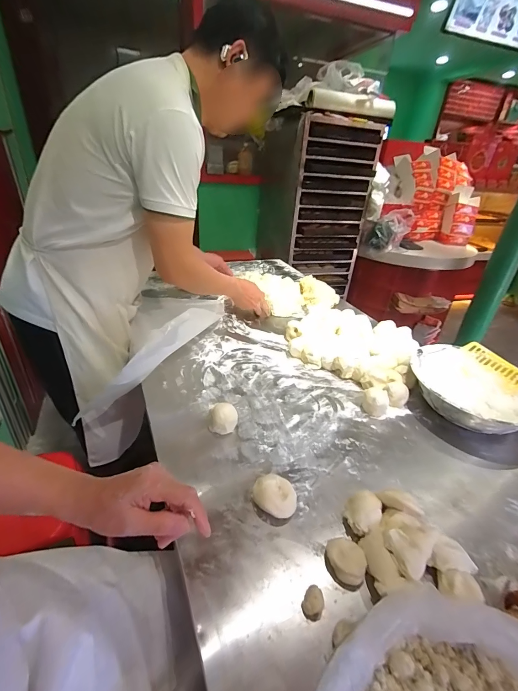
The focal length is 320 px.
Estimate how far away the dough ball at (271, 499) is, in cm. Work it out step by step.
Edge pixels: (274, 473), (274, 518)
Physical span ≈ 7.0 cm
Apparent span = 518 − 473 = 45 px
Depth = focal length × physical span / apparent span = 320 × 7.0 / 45 = 49.8 cm
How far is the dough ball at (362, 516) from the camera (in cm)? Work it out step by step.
Edge pixels: (347, 525), (378, 498)
Physical span ≈ 6.2 cm
Apparent span = √((378 − 347)² + (525 − 498)²) = 41 px
Depth = focal length × physical span / apparent span = 320 × 6.2 / 41 = 48.4 cm
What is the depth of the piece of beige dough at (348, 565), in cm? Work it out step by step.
Edge pixels: (345, 537), (345, 586)
Physical span ≈ 6.6 cm
Apparent span = 586 − 537 = 49 px
Depth = focal length × physical span / apparent span = 320 × 6.6 / 49 = 43.1 cm
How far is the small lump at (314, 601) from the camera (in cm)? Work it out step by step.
Edge pixels: (318, 587), (307, 619)
Physical span ≈ 4.3 cm
Apparent span = √((318 − 307)² + (619 − 587)²) = 34 px
Depth = focal length × physical span / apparent span = 320 × 4.3 / 34 = 40.5 cm
